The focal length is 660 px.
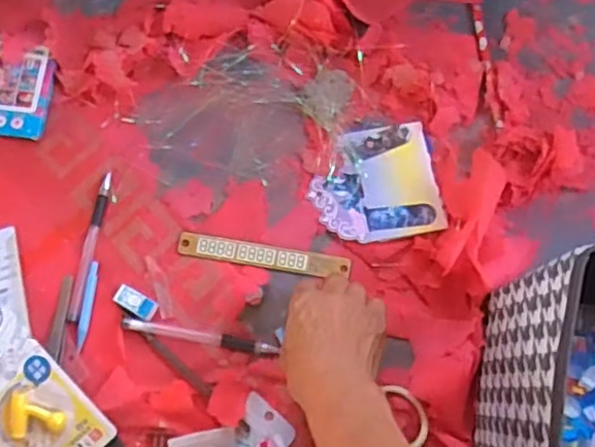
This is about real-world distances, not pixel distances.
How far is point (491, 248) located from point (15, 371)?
1.312 ft

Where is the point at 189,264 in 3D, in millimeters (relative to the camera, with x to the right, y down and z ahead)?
(-93, 35, 567)

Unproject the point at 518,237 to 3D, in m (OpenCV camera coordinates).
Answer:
(0.189, 0.012, 0.570)

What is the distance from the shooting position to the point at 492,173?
0.527 metres

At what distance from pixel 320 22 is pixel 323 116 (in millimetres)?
84

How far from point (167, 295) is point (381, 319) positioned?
7.38 inches

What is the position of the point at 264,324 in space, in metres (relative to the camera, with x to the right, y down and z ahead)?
(-0.028, 0.086, 0.561)

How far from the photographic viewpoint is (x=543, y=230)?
57.5 cm

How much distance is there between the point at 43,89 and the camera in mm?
594

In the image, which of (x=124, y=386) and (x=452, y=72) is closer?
(x=124, y=386)

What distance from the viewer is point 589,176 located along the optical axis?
588mm

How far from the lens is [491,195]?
1.721ft

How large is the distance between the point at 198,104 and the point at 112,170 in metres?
0.096

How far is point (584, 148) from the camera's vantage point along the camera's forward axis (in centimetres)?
59.1

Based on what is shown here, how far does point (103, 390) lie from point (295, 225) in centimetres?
21.1

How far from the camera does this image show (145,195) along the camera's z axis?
581 millimetres

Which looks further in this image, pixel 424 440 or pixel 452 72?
pixel 452 72

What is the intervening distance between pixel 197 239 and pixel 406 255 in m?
0.181

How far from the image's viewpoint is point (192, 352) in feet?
1.788

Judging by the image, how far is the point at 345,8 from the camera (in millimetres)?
588
